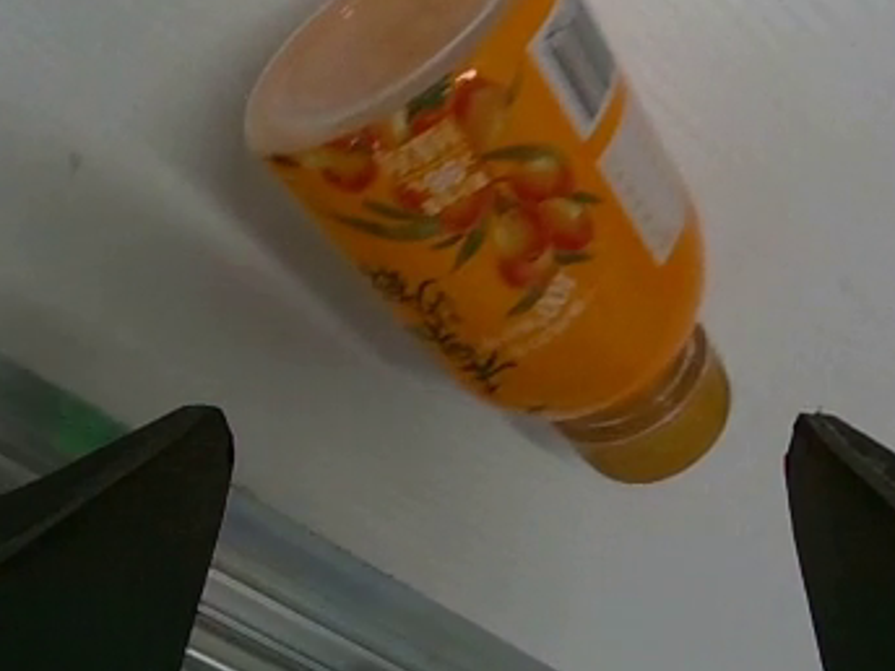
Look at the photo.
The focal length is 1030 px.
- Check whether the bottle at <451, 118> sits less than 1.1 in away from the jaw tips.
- no
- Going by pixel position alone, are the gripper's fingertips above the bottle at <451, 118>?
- no
